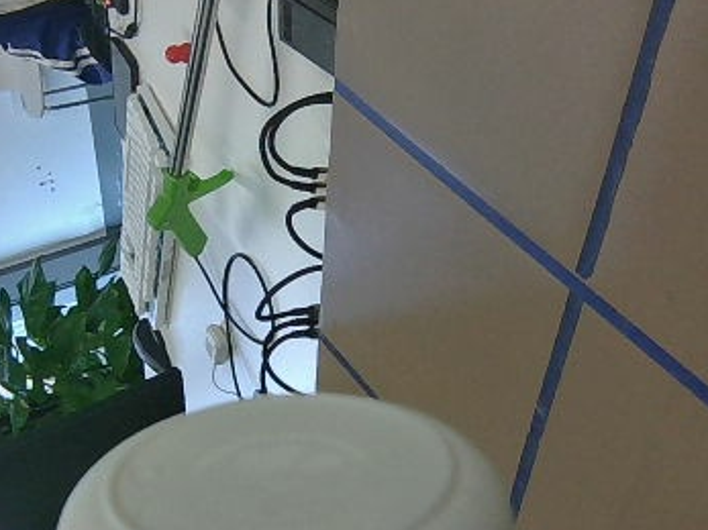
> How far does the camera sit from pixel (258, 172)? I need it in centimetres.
About 98.8 cm
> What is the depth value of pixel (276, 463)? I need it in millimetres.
About 124 mm
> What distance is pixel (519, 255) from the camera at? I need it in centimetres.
About 54.1 cm
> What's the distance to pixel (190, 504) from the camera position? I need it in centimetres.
About 11.5 cm
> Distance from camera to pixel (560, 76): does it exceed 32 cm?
Yes
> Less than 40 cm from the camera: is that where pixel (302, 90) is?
No
